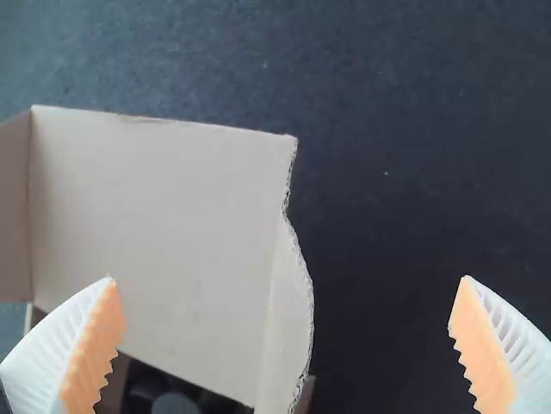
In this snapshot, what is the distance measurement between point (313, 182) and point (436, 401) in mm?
168

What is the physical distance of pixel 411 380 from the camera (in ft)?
0.902

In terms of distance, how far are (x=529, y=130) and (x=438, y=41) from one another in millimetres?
92

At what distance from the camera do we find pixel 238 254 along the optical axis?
19.5 cm

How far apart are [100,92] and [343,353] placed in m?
0.300

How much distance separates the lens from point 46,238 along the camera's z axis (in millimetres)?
243

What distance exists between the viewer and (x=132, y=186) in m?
0.210

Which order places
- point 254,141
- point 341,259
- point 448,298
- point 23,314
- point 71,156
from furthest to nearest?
point 23,314 → point 341,259 → point 448,298 → point 71,156 → point 254,141

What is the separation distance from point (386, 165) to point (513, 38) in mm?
144

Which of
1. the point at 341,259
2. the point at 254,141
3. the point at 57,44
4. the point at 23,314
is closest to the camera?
the point at 254,141

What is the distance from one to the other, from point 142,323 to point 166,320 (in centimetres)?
1.6

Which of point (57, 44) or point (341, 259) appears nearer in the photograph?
point (341, 259)

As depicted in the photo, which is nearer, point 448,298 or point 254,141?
point 254,141

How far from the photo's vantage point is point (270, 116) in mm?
332

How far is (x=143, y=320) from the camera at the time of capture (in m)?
0.223

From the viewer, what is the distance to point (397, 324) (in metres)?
0.284

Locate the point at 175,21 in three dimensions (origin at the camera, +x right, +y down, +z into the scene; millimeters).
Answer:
(-94, -171, 375)

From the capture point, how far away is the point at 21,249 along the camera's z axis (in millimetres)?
247

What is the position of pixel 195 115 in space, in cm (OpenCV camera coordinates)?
(-6.6, -7.8, 35.1)

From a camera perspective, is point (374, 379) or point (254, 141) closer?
point (254, 141)

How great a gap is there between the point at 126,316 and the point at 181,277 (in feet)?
0.148

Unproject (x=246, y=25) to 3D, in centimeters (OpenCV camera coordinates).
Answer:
(-2.8, -15.4, 35.2)

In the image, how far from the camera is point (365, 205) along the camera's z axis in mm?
302
